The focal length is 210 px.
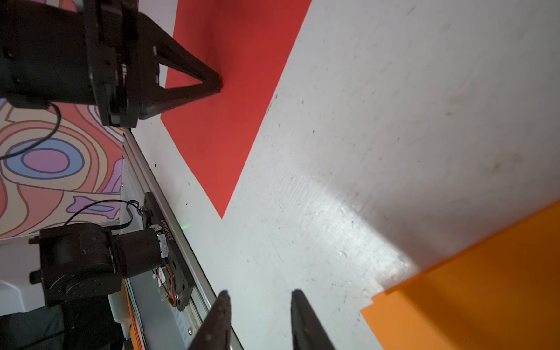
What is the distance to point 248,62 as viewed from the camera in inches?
7.38

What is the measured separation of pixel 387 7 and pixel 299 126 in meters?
0.07

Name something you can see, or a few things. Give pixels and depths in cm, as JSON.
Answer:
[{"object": "orange paper", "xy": [484, 304], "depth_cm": 9.4}]

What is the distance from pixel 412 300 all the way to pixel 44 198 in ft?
2.31

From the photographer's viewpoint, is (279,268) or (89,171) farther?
(89,171)

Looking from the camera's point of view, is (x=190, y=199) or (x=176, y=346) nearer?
(x=190, y=199)

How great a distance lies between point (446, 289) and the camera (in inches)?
3.97

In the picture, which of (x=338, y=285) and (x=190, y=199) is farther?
(x=190, y=199)

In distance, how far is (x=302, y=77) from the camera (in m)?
0.15

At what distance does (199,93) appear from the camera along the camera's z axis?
199mm

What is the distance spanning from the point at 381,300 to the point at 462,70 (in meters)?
0.11

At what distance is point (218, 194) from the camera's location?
0.767 ft

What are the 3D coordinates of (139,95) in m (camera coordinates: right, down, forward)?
(-0.108, -0.057, 0.157)

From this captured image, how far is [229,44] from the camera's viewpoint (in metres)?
0.20

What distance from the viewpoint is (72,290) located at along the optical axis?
23.6 cm

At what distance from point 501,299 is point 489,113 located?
0.229ft

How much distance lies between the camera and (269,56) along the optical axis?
171 millimetres

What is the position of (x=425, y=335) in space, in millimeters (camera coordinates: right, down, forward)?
(69, 71, 105)
